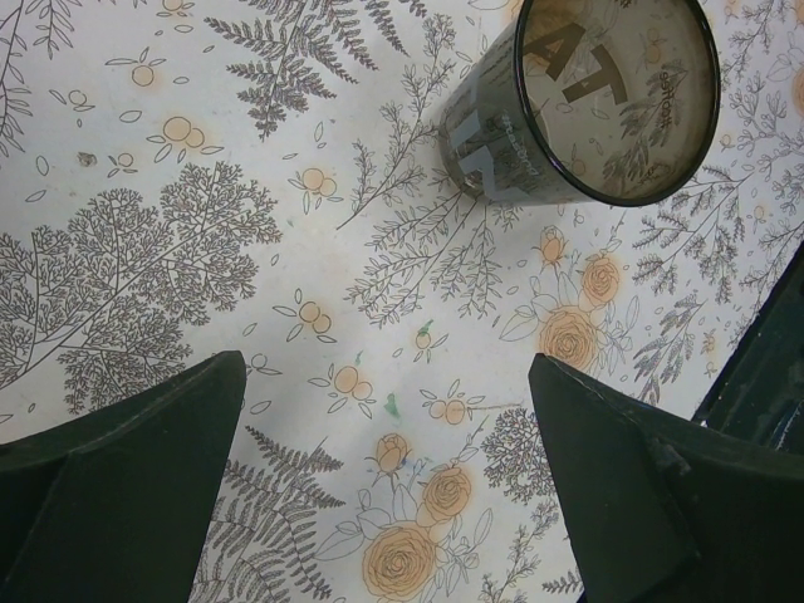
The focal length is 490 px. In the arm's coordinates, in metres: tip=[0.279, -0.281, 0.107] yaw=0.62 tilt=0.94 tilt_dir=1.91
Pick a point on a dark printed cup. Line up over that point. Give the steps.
Dark printed cup: pixel (593, 99)
Where the gripper would land: (324, 345)
Gap right in the image ≈ 0.115 m
Gap up in the image ≈ 0.115 m
Image right, in the arm's axes = (cos(yaw), sin(yaw)) = (cos(0.62), sin(0.62)) = (0.814, 0.581)
Image up, in the arm's axes = (-sin(yaw), cos(yaw)) = (-0.581, 0.814)
Move = gap right · image right + gap up · image up = 0.115 · (0.814, 0.581) + 0.115 · (-0.581, 0.814) = (0.027, 0.160) m
New position = tip + move = (0.279, -0.281) + (0.027, 0.160) = (0.306, -0.121) m
Distance to move = √(0.027² + 0.160²) = 0.162 m
Lined up before moving (within 0.02 m)? 0.162 ≥ 0.02, so no
